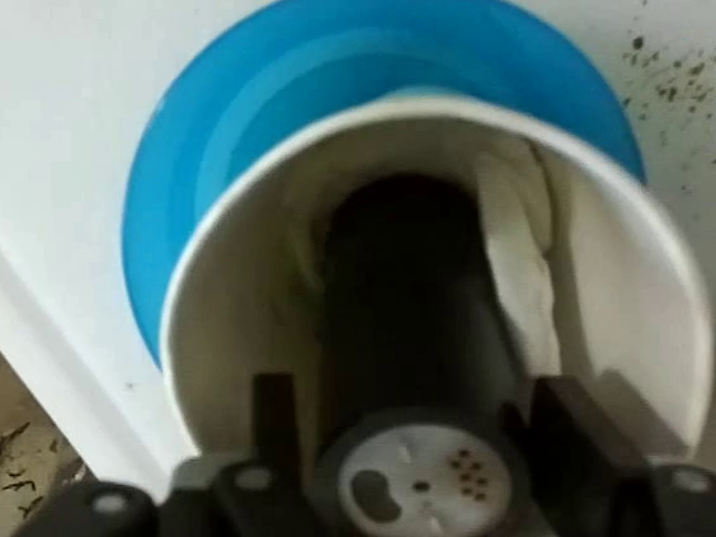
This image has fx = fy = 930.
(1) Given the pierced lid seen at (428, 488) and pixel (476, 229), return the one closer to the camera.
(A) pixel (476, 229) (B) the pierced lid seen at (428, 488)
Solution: (B)
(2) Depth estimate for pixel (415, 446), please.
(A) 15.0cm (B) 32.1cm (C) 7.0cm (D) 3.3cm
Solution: (A)
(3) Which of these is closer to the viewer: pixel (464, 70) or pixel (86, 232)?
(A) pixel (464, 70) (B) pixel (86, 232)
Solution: (A)
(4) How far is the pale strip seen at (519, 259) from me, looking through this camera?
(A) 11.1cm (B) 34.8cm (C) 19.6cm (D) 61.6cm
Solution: (C)
